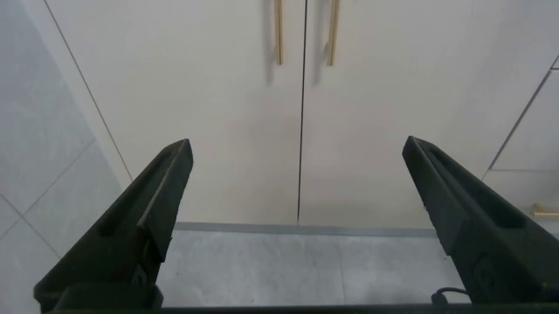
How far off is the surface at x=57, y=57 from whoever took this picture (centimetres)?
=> 48.4 centimetres
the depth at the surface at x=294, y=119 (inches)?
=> 22.0 inches
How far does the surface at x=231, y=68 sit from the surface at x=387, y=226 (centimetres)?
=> 59.6 centimetres
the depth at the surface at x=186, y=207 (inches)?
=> 29.2 inches
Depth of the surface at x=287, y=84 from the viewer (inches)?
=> 20.0 inches
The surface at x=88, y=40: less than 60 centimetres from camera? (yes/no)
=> yes
